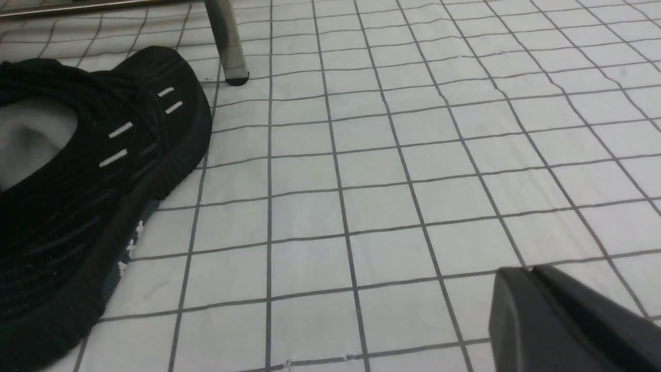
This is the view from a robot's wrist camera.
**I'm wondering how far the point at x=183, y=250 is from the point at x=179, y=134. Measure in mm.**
Estimated: 81 millimetres.

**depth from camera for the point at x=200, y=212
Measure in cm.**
It's roughly 30.5 centimetres from the lens.

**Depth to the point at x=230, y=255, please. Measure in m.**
It's about 0.279 metres away.

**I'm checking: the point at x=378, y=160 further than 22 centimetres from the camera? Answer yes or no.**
yes

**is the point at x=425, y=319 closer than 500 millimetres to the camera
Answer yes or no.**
yes

